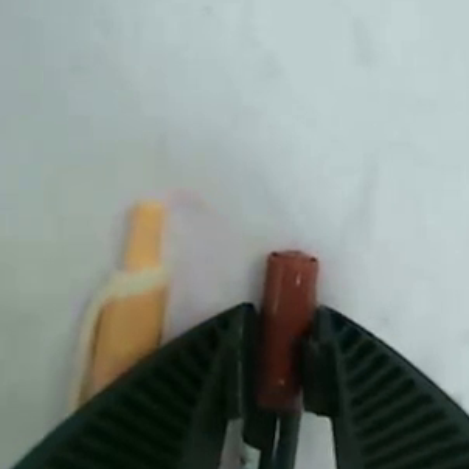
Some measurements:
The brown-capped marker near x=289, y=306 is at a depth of 13.1 cm.
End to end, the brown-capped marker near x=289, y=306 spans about 3.1 cm.
